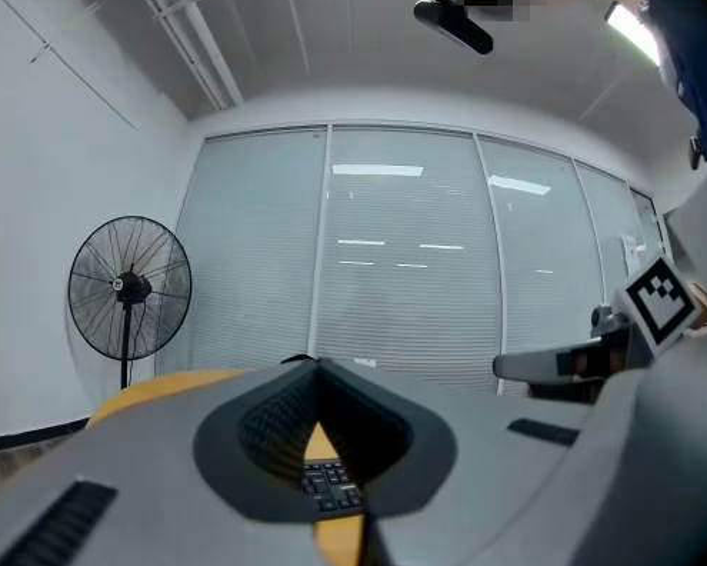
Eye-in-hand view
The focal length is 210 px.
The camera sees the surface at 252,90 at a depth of 107.0 cm.
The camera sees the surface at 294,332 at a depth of 96.6 cm.
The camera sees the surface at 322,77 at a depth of 110.7 cm.
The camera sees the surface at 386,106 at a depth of 109.9 cm.
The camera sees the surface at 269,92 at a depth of 107.3 cm.
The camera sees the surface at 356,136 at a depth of 107.7 cm.
